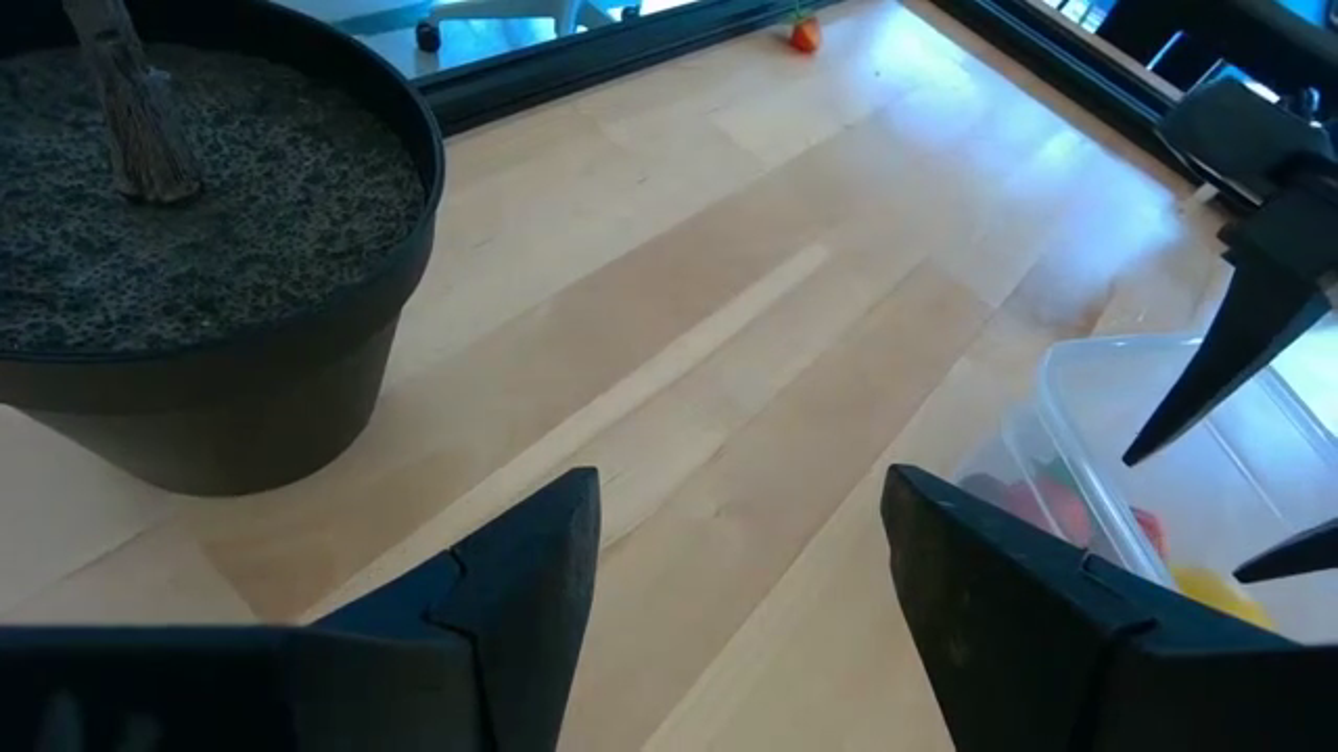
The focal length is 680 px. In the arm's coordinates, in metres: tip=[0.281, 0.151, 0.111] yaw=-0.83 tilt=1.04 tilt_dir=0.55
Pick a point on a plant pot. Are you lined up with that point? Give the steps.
Plant pot: pixel (199, 274)
Spot straight below the gripper: (578, 692)
Error right in the image ≈ -0.111 m
Error up in the image ≈ 0.061 m
Image right, in the arm's axes = (cos(yaw), sin(yaw)) = (cos(-0.83), sin(-0.83)) = (0.675, -0.738)
Image up, in the arm's axes = (-sin(yaw), cos(yaw)) = (0.738, 0.675)
Move = error right · image right + error up · image up = -0.111 · (0.675, -0.738) + 0.061 · (0.738, 0.675) = (-0.030, 0.123) m
New position = tip + move = (0.281, 0.151) + (-0.030, 0.123) = (0.251, 0.274) m
Distance to move = √((-0.030)² + 0.123²) = 0.127 m
Lined up (within 0.02 m)? 0.127 ≥ 0.02, so no
